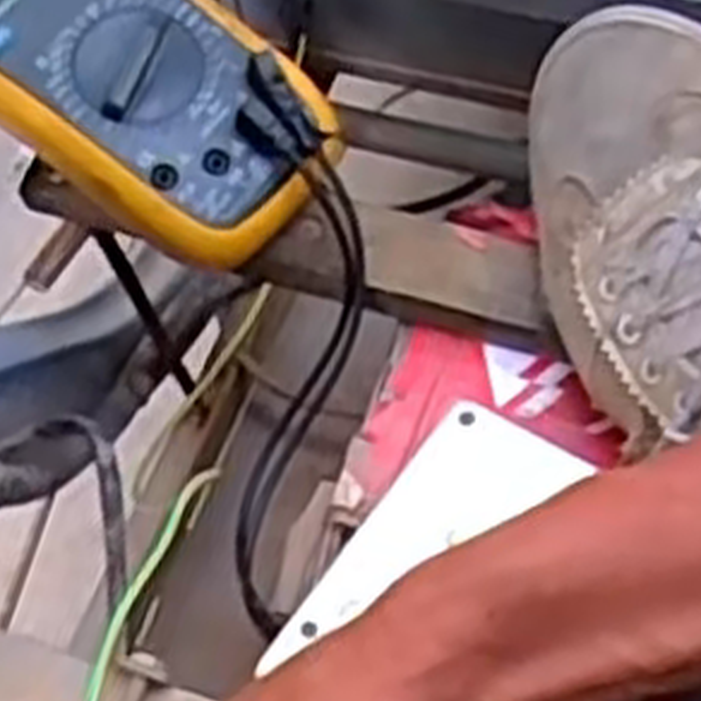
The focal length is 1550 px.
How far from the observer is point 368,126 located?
777mm

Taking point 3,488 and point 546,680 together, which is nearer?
point 546,680

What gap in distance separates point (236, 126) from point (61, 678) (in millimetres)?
192

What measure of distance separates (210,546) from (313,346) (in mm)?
108

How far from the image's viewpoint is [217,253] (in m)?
0.536

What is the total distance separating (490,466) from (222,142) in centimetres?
14.6

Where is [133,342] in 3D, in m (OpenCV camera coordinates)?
(-0.099, -0.004, 0.709)

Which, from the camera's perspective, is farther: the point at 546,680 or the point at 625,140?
the point at 625,140

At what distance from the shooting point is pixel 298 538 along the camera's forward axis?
525mm

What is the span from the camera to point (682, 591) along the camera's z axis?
1.112 ft

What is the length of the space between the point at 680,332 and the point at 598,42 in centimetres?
10.3

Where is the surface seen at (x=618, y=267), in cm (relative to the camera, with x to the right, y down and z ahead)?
(8.6, -2.6, 49.2)

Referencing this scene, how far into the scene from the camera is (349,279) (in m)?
0.549

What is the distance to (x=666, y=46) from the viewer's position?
496 mm

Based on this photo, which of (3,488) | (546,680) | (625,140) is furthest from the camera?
(3,488)

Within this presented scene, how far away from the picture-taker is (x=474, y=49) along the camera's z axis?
29.94 inches

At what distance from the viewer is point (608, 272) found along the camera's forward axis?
0.494m

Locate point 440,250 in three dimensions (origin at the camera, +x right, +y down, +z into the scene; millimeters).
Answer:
(32, -36, 550)

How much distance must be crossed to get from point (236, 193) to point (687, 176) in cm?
15.4

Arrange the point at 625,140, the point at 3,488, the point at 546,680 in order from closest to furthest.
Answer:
1. the point at 546,680
2. the point at 625,140
3. the point at 3,488

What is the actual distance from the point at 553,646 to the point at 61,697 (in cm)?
21.0

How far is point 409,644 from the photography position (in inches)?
13.82
